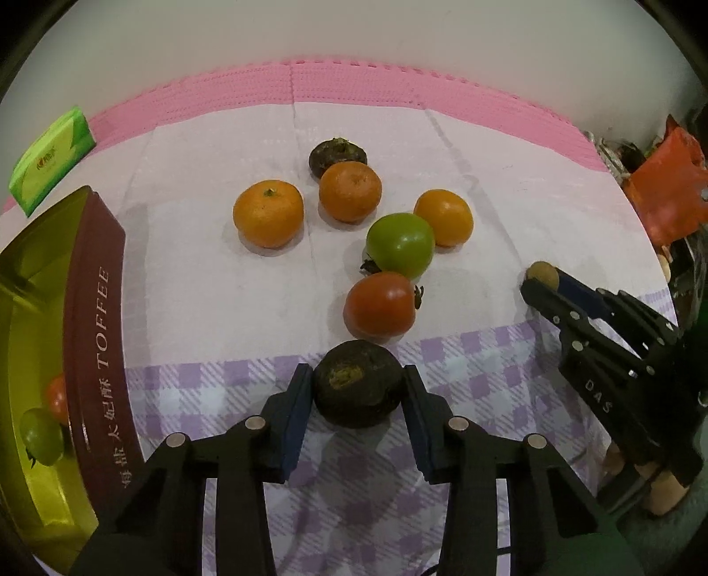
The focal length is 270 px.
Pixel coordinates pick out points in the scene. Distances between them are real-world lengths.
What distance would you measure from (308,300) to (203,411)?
0.260 ft

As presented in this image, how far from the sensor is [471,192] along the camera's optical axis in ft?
0.64

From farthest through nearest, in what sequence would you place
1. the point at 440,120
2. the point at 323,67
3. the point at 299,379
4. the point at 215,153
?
the point at 323,67, the point at 440,120, the point at 215,153, the point at 299,379

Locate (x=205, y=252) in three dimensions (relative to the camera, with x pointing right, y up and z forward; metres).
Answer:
(-0.089, 0.028, 0.143)

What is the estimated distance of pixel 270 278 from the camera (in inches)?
5.62

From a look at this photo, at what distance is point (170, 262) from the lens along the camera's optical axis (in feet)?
0.45

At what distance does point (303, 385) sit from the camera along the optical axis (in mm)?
103

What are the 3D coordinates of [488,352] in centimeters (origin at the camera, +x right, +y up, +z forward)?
(7.8, -3.0, 14.5)

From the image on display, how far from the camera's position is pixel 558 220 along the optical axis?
20.9cm

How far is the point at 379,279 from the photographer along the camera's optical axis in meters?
0.12

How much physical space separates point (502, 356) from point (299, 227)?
140 millimetres

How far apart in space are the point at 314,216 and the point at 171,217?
0.10m

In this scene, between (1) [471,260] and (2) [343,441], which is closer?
(2) [343,441]

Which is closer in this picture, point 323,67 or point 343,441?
point 343,441

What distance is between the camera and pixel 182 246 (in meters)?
0.14

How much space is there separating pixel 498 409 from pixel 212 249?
19.2 centimetres

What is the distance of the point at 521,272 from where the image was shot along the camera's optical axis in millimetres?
171

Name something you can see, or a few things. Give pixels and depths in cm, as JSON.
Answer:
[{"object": "red tomato", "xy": [381, 307], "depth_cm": 11.8}, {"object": "dark brown fruit", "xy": [357, 384], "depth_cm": 10.5}]
